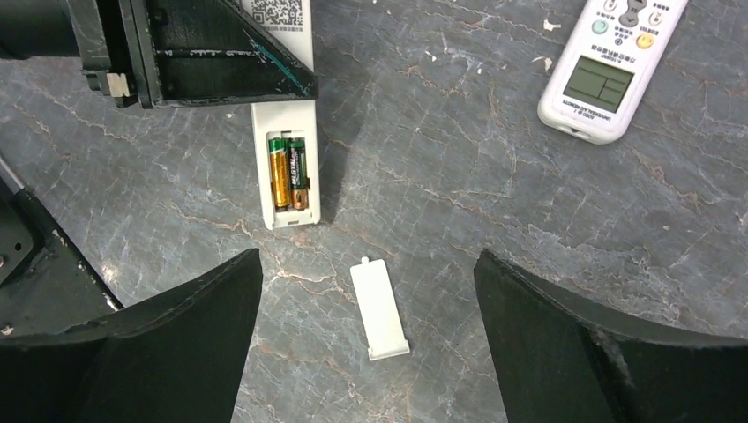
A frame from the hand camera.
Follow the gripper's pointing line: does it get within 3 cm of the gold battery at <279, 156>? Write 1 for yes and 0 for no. 0
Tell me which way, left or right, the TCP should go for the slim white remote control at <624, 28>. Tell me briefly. Pretty sure it's right.
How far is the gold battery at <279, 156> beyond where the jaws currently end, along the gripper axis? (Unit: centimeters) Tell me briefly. Estimated 8.2 cm.
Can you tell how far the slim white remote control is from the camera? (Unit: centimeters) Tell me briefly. The slim white remote control sits about 21.4 cm away.
